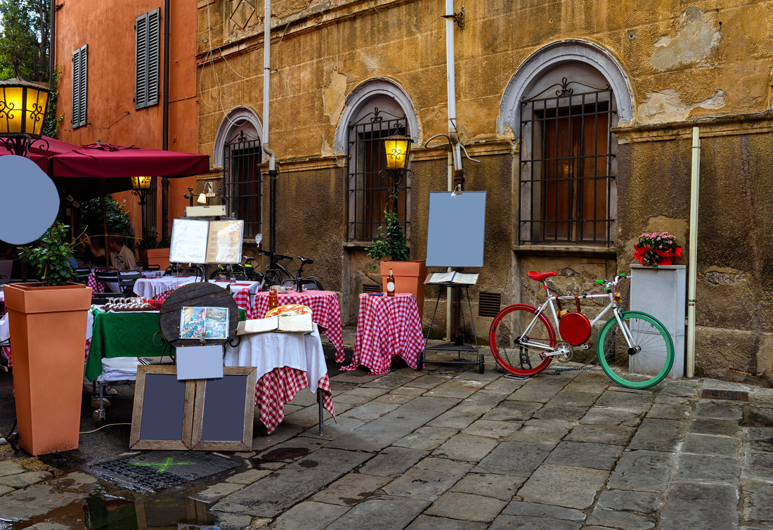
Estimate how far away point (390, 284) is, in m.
7.445
